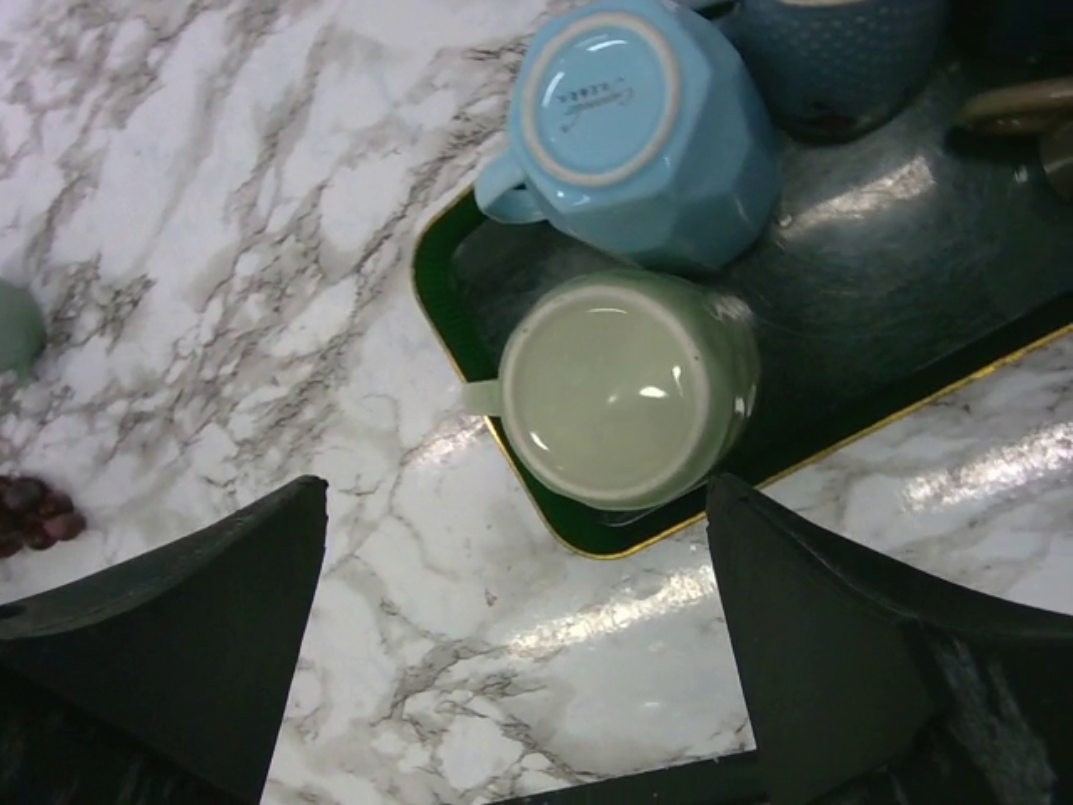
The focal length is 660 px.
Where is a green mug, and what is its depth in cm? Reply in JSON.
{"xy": [621, 389], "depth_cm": 21.3}
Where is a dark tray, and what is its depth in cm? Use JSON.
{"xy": [889, 334], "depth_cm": 26.1}
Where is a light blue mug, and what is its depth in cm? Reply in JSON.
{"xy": [629, 118], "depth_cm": 18.2}
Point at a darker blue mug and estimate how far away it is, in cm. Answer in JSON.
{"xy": [830, 59], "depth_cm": 19.9}
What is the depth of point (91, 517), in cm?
48.3
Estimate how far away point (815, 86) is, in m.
0.21
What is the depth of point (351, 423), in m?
0.38
